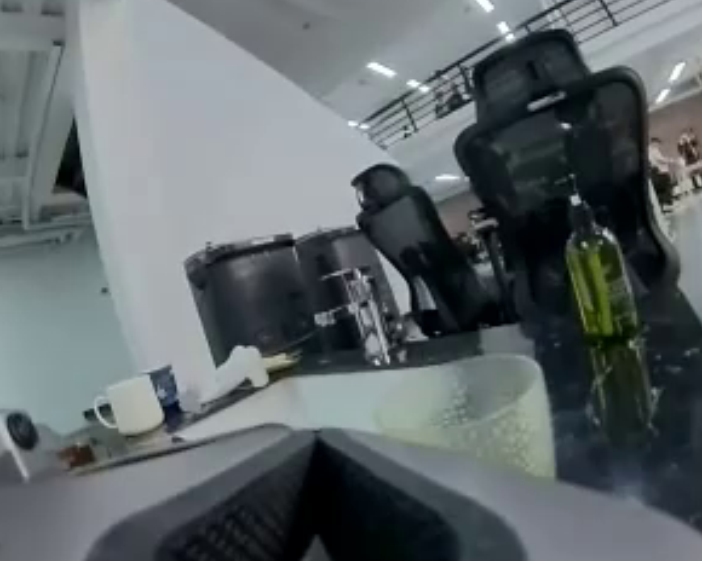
Between the surface at (412,402) and the surface at (482,151), the one more in the foreground is the surface at (412,402).
As for the surface at (441,346) and the surface at (596,163), the farther away is the surface at (596,163).
From the viewpoint of this photo, the surface at (570,97) is 75.2 centimetres away.
